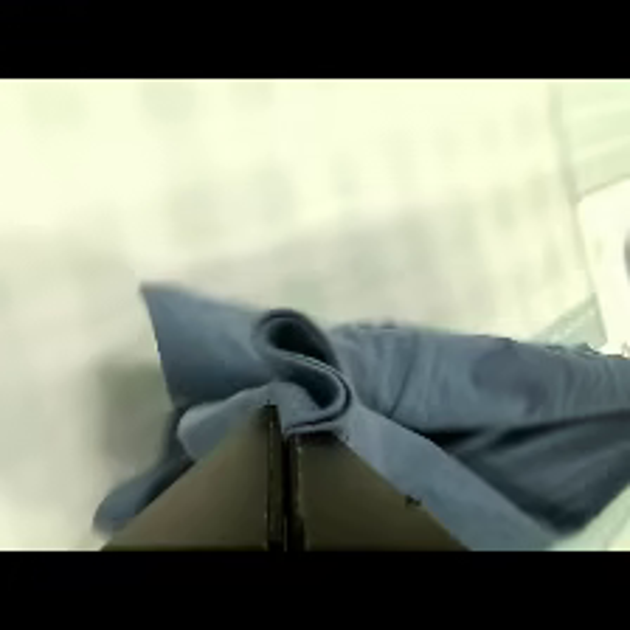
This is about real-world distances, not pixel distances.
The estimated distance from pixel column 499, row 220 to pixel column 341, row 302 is 9.4 in.
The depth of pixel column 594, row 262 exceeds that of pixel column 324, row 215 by 10.7 in.
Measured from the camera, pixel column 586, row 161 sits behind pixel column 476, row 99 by 5.9 in.
